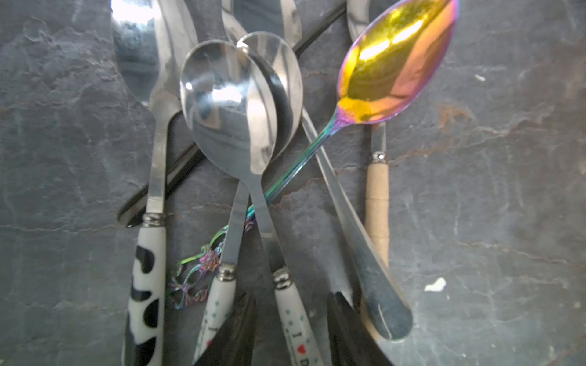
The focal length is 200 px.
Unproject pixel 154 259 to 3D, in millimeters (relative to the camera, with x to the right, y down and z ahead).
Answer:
(-59, 30, 89)

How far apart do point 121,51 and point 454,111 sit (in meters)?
0.161

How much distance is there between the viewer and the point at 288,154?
0.332 ft

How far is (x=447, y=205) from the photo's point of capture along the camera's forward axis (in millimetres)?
107

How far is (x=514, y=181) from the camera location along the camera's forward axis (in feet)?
0.360

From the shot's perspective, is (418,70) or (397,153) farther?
(397,153)

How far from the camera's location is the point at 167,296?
9.6cm

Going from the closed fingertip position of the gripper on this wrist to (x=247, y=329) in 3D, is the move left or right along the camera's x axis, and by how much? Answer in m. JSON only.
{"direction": "left", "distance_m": 0.017}

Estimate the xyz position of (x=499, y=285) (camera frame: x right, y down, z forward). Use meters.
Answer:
(0.110, 0.049, 0.108)

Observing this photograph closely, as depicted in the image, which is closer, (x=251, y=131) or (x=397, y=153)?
(x=251, y=131)

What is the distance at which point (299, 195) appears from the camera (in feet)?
0.332

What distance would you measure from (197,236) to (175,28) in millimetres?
86

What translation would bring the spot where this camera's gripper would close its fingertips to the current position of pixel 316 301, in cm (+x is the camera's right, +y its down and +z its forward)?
(1.2, 0.3, 0.5)

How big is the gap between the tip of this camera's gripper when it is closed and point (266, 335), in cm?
2.1

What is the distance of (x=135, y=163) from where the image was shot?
0.318 feet

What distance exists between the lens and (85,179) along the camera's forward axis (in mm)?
95

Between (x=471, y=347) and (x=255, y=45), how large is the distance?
17.3 cm

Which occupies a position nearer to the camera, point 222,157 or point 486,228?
point 222,157

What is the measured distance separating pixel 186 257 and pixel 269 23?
0.358 ft

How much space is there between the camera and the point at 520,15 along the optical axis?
112mm

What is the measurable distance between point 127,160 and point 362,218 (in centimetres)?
11.6

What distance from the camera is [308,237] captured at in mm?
101

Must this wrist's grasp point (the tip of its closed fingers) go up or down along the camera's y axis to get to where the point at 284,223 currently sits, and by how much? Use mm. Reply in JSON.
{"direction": "up", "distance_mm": 33}

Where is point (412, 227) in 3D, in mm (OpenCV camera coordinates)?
(62, 20, 105)

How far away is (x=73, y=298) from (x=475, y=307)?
0.197 m
